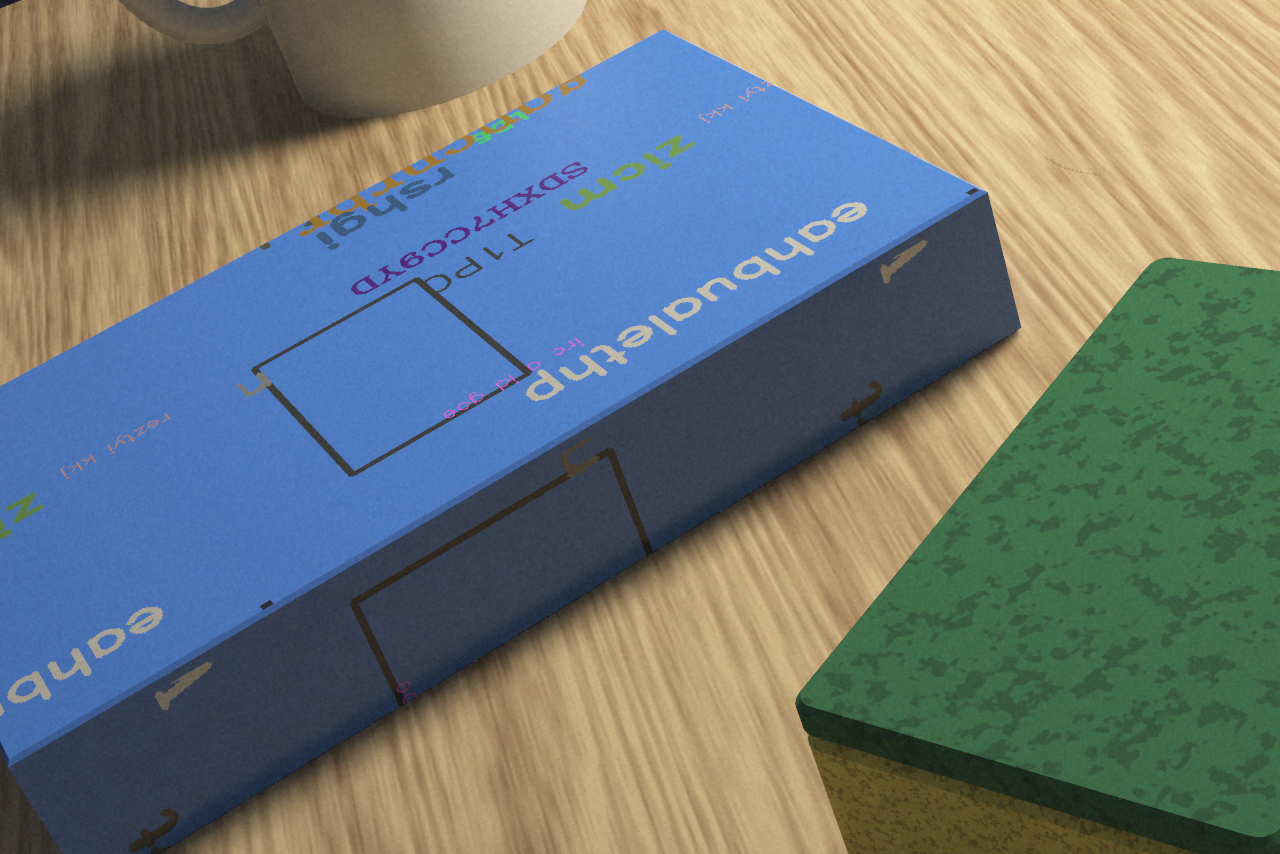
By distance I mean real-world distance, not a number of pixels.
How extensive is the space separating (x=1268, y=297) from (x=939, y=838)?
0.347 feet

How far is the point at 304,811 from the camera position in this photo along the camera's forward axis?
15.01 inches

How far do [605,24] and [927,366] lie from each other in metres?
0.21

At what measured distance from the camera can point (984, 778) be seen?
29.5 cm

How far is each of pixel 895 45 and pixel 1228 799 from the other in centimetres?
29.8

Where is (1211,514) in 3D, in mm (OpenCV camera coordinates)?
(80, 12, 319)

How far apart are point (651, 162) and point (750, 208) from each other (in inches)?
1.38

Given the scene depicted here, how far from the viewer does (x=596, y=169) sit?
46.5 cm

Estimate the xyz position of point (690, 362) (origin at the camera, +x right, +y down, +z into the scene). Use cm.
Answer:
(0.9, -1.1, 39.7)

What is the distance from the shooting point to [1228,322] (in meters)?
0.35

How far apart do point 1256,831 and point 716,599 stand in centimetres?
13.8

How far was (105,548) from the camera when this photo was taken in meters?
0.41

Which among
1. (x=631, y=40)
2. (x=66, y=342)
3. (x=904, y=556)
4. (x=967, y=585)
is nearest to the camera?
(x=967, y=585)

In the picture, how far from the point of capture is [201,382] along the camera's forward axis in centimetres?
44.3

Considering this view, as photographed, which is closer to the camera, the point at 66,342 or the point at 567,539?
the point at 567,539

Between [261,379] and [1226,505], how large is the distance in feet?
0.64

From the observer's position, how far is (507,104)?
22.81 inches

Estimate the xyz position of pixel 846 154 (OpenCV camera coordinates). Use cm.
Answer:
(4.0, -5.3, 43.9)

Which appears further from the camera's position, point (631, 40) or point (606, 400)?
point (631, 40)

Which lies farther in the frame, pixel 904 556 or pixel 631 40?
pixel 631 40

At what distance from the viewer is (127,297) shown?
0.56 meters

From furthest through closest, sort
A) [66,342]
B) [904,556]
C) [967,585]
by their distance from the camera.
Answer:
[66,342] → [904,556] → [967,585]

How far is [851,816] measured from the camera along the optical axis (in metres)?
0.32
